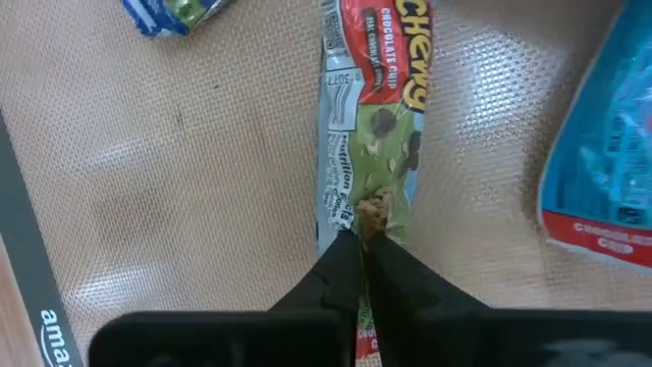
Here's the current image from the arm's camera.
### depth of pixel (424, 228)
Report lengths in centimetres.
11.8 cm

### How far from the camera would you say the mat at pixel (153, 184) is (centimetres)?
13.7 cm

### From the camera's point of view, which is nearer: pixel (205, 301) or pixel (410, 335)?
pixel (410, 335)

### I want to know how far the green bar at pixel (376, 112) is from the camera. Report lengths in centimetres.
10.1 cm

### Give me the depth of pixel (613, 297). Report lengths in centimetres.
10.9 cm

